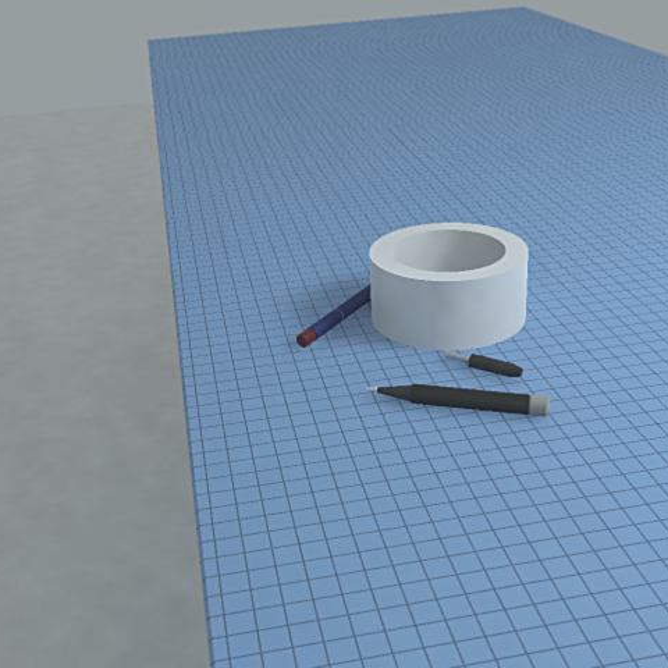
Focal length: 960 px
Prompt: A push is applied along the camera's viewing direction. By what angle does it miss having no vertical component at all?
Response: About 26 deg.

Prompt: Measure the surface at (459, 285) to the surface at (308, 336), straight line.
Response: About 10 cm.

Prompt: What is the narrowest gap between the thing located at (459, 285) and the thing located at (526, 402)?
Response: About 6 cm.

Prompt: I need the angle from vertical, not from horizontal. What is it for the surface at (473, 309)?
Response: About 0 deg.

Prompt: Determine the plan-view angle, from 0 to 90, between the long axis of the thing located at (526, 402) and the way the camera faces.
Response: About 72 deg.

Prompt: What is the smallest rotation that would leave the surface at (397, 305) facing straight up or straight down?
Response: About 90 deg.

